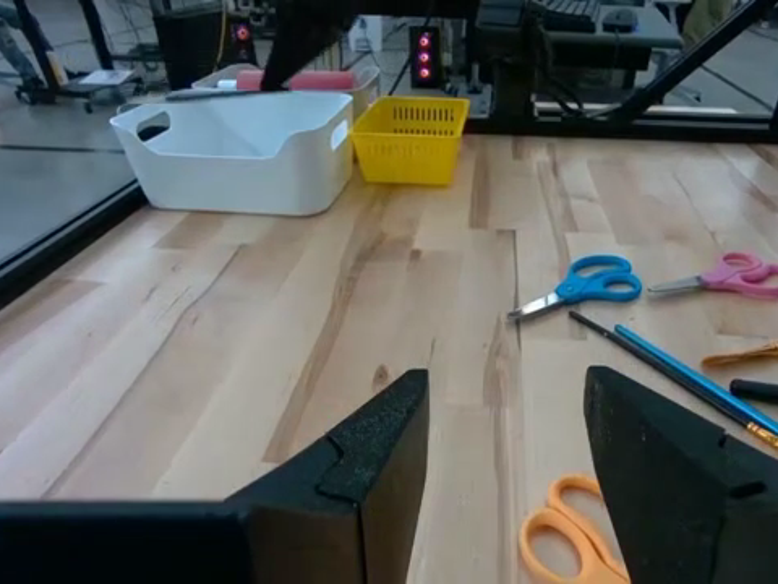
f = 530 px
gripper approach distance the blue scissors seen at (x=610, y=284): 28.4 cm.
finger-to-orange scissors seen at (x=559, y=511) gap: 15.2 cm.
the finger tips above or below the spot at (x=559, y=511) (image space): Above.
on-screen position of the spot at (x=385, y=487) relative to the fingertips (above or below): Below.
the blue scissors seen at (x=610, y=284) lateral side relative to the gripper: Right.
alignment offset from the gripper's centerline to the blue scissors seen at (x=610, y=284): Right: 10.2 cm, down: 7.2 cm.
